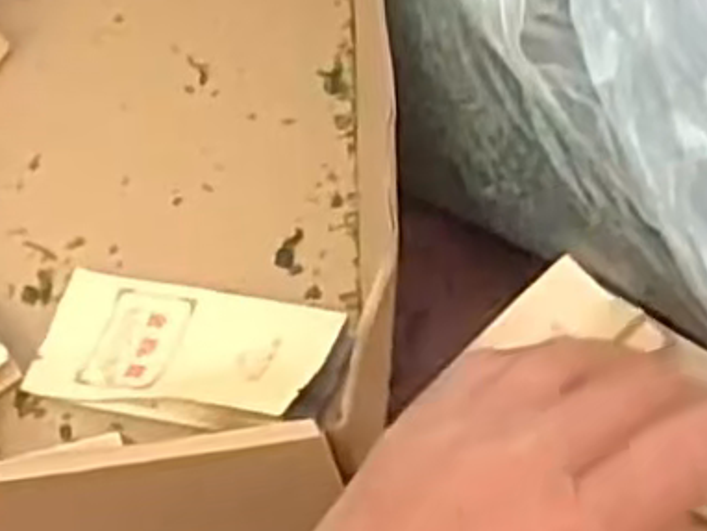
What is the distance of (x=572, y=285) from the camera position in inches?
15.81

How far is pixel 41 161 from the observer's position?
49.3 centimetres

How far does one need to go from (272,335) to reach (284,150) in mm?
95

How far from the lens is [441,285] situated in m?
0.44

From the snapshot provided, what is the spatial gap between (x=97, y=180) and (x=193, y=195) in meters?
0.04

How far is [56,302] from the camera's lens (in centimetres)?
45.4

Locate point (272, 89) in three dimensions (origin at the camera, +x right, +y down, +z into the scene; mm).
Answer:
(-31, -70, 498)

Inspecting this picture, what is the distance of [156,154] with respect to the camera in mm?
488

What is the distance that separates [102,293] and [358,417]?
0.15 m

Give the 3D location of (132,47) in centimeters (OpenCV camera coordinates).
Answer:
(-9.0, -8.9, 52.2)

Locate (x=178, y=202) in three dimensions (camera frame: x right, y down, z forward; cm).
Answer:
(-6.6, -2.3, 47.4)

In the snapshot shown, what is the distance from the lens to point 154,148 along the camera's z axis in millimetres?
490

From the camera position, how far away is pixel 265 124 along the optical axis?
1.606 ft

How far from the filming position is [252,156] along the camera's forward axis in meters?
0.48

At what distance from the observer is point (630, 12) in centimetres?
35.2

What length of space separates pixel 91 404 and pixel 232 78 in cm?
15.4
